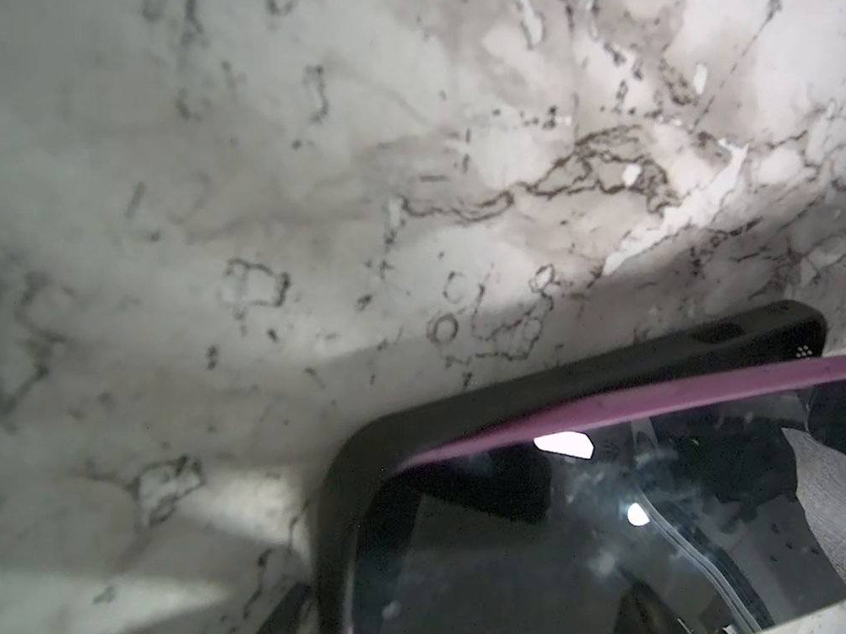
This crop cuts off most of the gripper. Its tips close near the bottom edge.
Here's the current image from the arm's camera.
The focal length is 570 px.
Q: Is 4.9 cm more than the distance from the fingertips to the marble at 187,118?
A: No.
